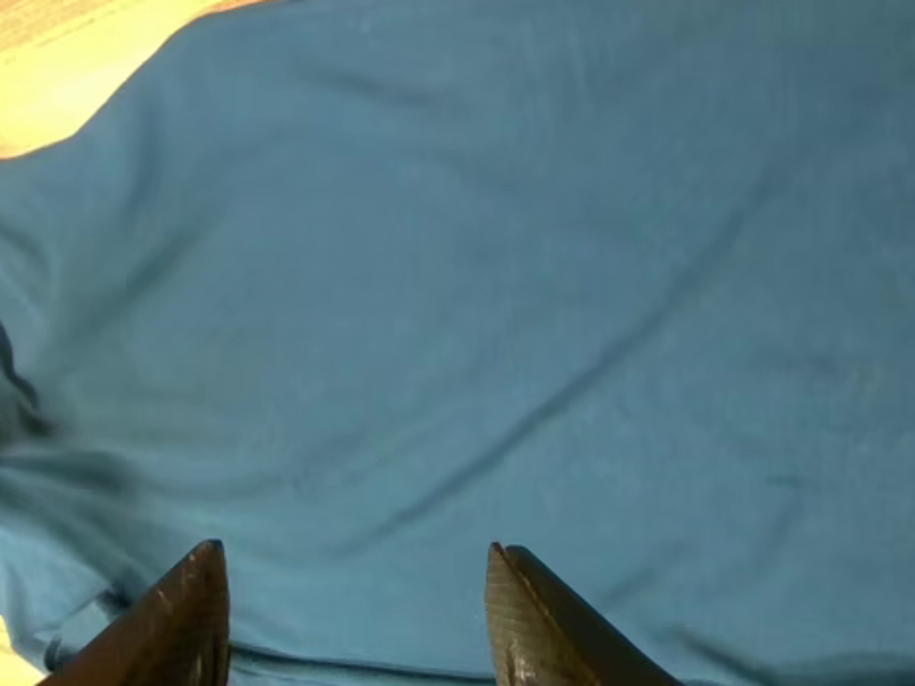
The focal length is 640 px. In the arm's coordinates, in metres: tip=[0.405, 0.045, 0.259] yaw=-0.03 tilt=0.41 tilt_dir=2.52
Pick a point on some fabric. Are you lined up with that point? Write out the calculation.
Fabric: pixel (485, 264)
Going straight down, the gripper lands at: (543, 307)
Error right in the picture: about -0.033 m
Error up in the picture: about 0.021 m
Picture right, in the arm's axes = (cos(yaw), sin(yaw)) = (cos(-0.03), sin(-0.03)) = (1.000, -0.030)
Picture up, in the arm's axes = (-sin(yaw), cos(yaw)) = (0.030, 1.000)
Move = error right * picture right + error up * picture up = -0.033 * (1.000, -0.030) + 0.021 * (0.030, 1.000) = (-0.032, 0.022) m
New position = tip + move = (0.405, 0.045) + (-0.032, 0.022) = (0.373, 0.067) m
Distance to move = sqrt((-0.032)^2 + 0.022^2) = 0.039 m
Lined up (within 0.02 m)? 0.039 >= 0.02, so no
